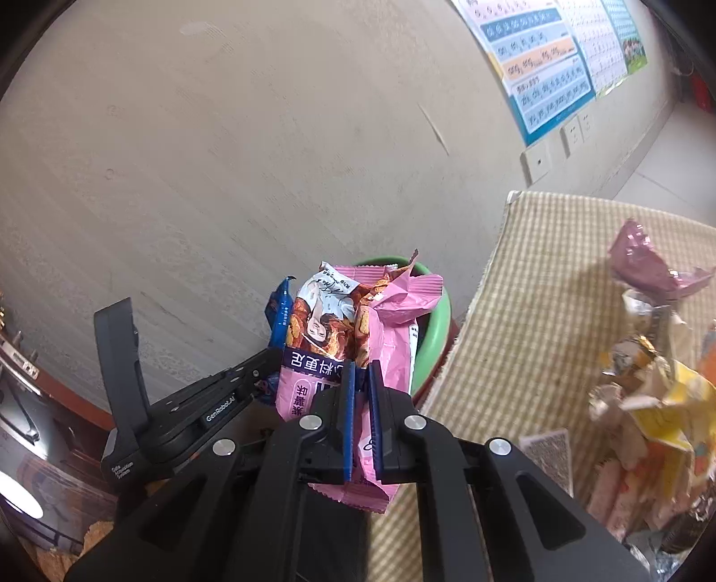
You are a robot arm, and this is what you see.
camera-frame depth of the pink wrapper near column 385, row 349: 145 mm.
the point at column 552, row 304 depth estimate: 228 mm.
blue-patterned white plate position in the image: No blue-patterned white plate in view.
